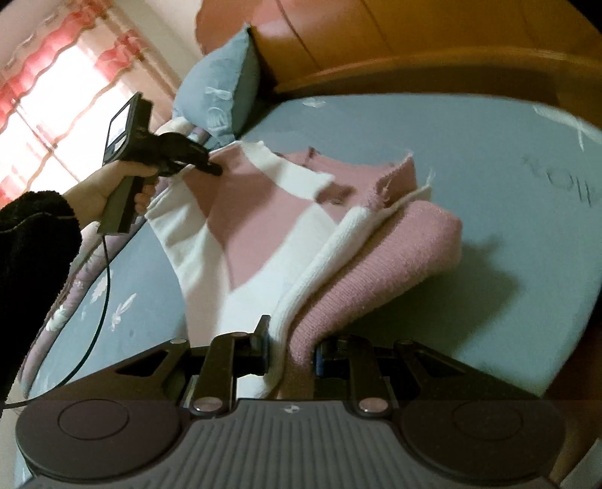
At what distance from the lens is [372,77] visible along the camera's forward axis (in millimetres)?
422

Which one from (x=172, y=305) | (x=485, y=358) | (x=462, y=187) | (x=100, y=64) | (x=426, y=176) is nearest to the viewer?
(x=485, y=358)

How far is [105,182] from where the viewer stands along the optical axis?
278 mm

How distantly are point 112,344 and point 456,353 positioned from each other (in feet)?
1.698

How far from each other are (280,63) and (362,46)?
14.31 inches

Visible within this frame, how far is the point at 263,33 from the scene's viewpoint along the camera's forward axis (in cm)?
59.4

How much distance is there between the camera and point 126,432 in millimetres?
41

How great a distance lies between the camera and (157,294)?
0.415 m

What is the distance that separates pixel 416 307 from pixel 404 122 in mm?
254

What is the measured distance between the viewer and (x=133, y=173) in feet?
0.952

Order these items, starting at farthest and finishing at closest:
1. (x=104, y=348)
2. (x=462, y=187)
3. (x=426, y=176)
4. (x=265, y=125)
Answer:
(x=265, y=125)
(x=104, y=348)
(x=426, y=176)
(x=462, y=187)

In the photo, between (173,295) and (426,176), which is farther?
(173,295)

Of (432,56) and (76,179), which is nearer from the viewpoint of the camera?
(432,56)

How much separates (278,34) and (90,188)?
1.978 feet

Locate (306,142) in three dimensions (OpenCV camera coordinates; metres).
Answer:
(0.024, -0.194, 0.444)

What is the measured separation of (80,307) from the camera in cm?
82.6

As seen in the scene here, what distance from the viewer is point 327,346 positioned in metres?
0.094

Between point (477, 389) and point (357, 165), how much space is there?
0.913 ft

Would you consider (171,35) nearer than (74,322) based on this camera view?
No

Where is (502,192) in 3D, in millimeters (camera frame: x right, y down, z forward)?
(159, -49, 164)

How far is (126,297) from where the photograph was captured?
1.677 feet

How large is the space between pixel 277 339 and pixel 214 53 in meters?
0.988

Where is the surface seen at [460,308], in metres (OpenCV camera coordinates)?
(0.098, 0.030, 0.140)
